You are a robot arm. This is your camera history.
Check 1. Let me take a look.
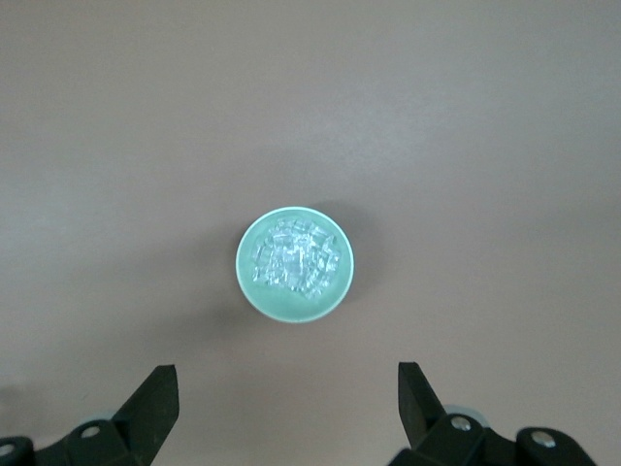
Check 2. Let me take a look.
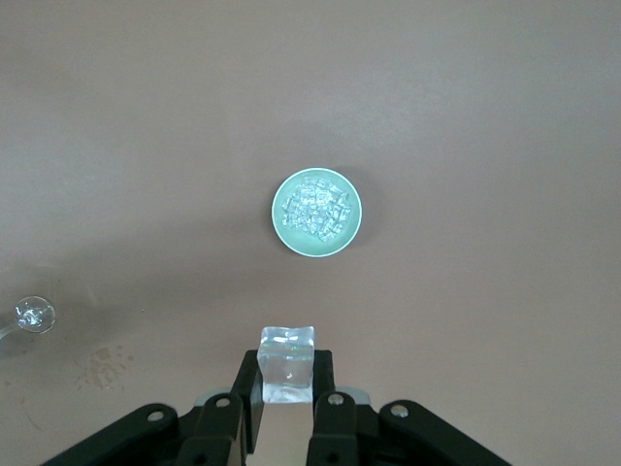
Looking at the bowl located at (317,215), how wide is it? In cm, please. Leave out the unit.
13.7

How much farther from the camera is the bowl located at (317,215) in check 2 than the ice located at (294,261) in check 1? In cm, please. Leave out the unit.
13.4

